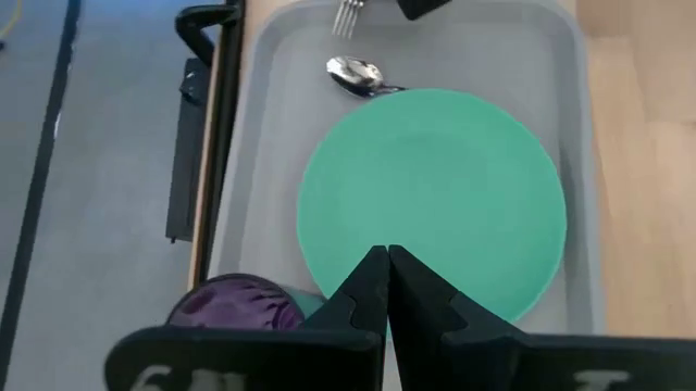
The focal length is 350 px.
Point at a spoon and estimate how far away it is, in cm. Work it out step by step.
Position in the image: (353, 74)
Edge pixels: (327, 64), (395, 91)
Apparent span = sqrt((395 - 327)^2 + (91 - 64)^2) = 73 px
Actual span ≈ 8.2 cm
Distance = focal length * actual span / apparent span = 350 * 8.2 / 73 = 39.3 cm
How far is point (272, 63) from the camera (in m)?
0.42
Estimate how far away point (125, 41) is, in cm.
158.3
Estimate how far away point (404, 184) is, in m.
0.36
